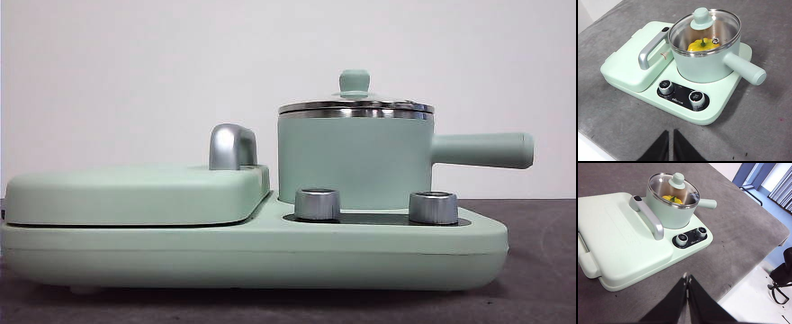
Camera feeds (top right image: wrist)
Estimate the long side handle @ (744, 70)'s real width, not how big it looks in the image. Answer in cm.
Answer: 2.8 centimeters
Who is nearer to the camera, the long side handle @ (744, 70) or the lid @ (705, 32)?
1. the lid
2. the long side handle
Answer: 2.
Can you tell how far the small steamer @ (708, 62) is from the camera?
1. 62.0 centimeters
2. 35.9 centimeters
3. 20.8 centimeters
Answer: 2.
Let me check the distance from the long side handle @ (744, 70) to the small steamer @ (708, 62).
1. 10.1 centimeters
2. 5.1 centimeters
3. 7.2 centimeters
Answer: 3.
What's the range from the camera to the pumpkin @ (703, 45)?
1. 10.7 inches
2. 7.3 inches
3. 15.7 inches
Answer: 3.
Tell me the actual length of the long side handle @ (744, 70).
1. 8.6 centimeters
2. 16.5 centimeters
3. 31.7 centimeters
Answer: 1.
